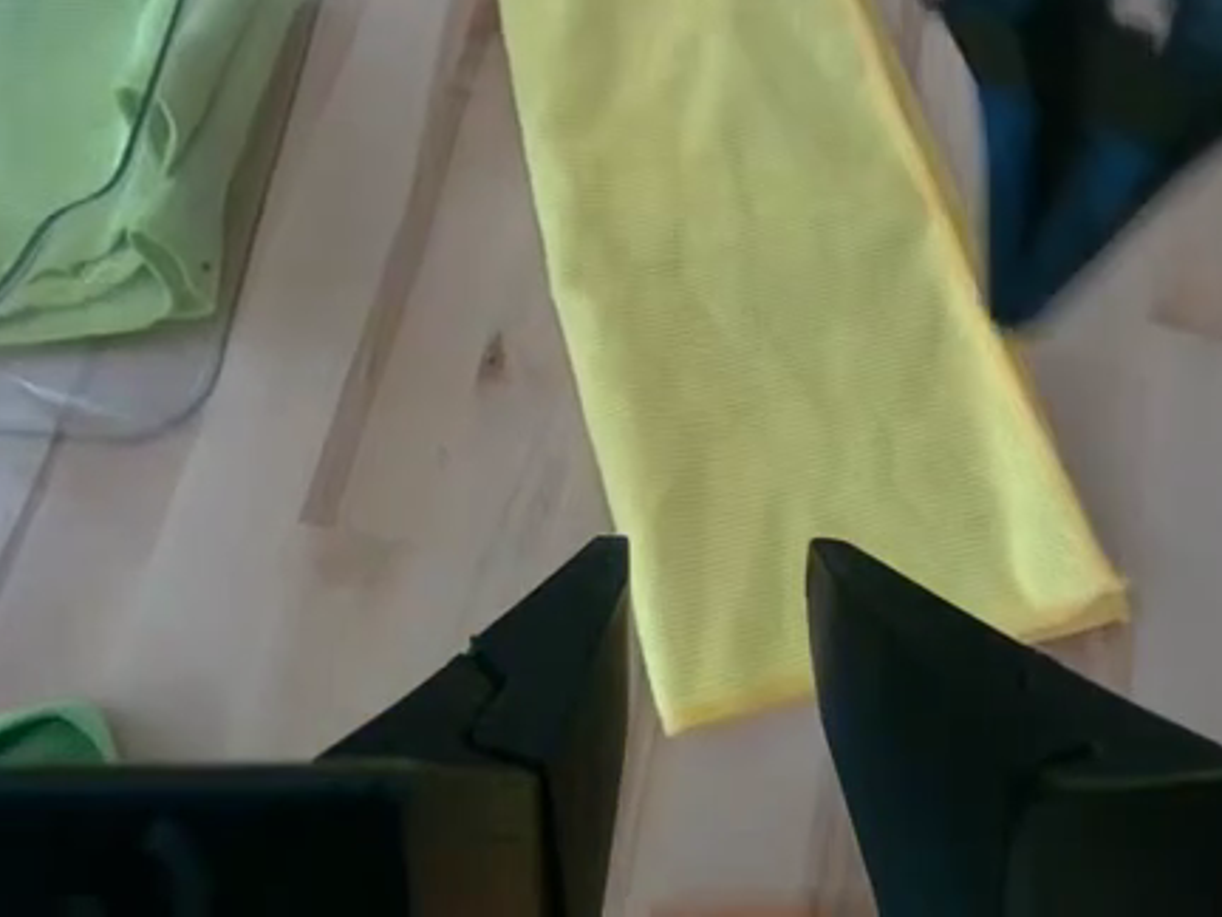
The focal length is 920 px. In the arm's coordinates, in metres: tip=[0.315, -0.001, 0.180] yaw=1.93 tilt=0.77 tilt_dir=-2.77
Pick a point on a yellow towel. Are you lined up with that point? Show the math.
Yellow towel: at (799, 324)
Spot straight below the gripper: (682, 722)
Offset right in the image ≈ 0.043 m
Offset up in the image ≈ 0.128 m
Image right, in the arm's axes = (cos(yaw), sin(yaw)) = (cos(1.93), sin(1.93)) = (-0.352, 0.936)
Image up, in the arm's axes = (-sin(yaw), cos(yaw)) = (-0.936, -0.352)
Move = offset right × image right + offset up × image up = 0.043 × (-0.352, 0.936) + 0.128 × (-0.936, -0.352) = (-0.135, -0.005) m
New position = tip + move = (0.315, -0.001) + (-0.135, -0.005) = (0.180, -0.006) m
Length of the move = √((-0.135)² + (-0.005)²) = 0.135 m
Lined up (within 0.02 m)? 0.135 ≥ 0.02, so no
